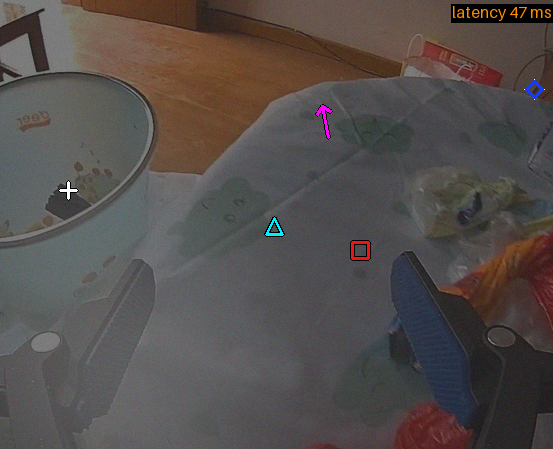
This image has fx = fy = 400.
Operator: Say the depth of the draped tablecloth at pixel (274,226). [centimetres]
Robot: 22.7 centimeters
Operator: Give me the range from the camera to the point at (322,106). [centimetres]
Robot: 31.3 centimeters
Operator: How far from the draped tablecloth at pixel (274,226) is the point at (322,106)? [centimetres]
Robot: 13.5 centimeters
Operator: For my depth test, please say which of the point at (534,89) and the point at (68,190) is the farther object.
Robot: the point at (534,89)
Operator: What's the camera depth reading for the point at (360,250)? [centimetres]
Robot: 22.9 centimeters
